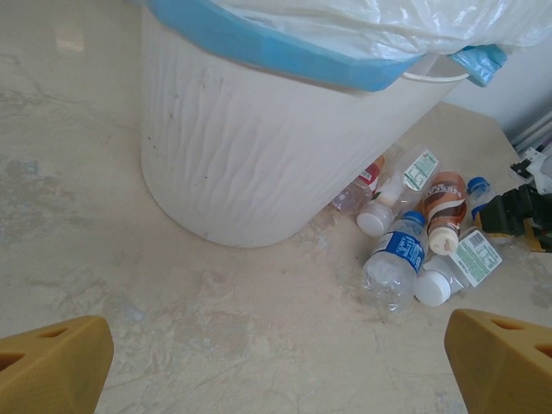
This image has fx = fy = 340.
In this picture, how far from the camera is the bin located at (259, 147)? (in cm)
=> Estimated at 22.2cm.
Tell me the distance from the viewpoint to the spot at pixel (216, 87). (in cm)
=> Depth: 19.6cm.
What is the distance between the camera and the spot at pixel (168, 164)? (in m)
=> 0.286m or so.
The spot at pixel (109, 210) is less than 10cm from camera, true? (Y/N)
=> N
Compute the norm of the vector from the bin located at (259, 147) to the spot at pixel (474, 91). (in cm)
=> It comes to 74.3cm.
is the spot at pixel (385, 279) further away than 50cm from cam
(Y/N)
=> N
